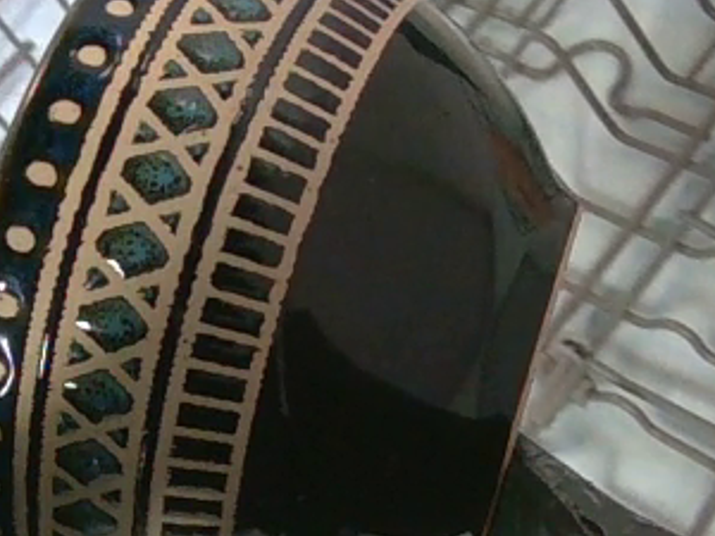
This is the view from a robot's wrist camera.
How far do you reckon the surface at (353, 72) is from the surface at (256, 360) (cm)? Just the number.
3.5
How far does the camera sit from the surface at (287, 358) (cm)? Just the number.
10.9
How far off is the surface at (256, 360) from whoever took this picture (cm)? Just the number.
10.8
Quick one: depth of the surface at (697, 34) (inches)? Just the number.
15.2
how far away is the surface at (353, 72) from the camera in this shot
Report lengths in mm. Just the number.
117
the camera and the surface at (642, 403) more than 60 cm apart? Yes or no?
No
